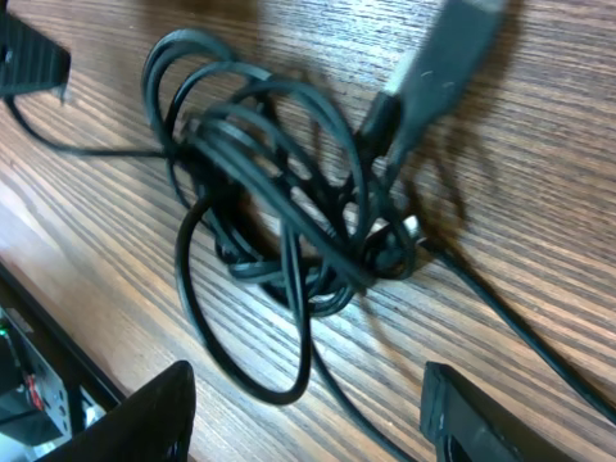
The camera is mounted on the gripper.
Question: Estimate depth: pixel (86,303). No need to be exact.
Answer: It's 322mm away.

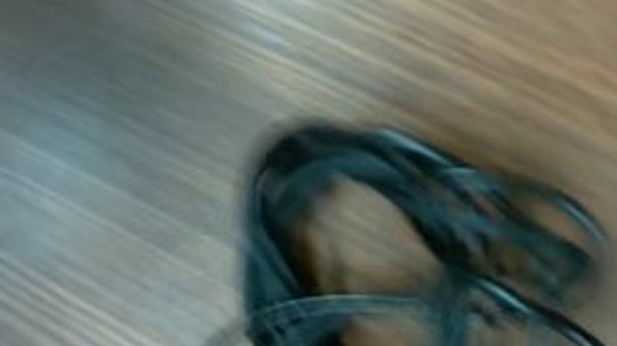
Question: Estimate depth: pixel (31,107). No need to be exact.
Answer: It's 234mm away.

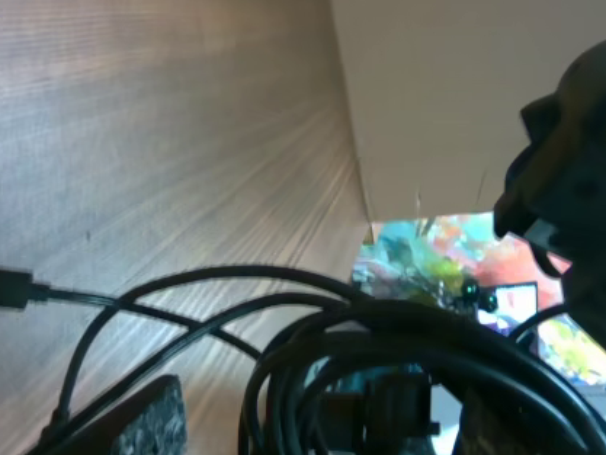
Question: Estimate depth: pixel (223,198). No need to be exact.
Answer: It's 425mm away.

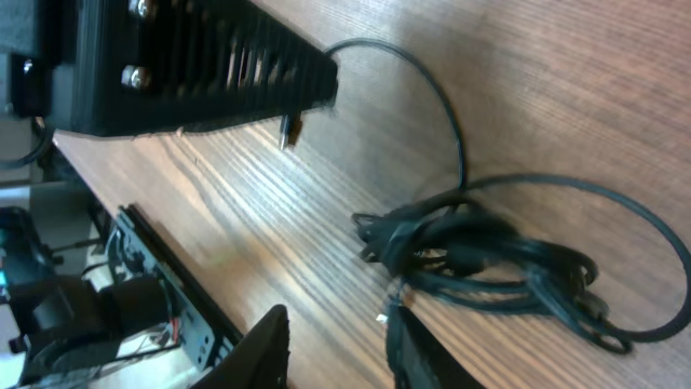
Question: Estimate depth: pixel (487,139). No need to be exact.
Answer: It's 213mm away.

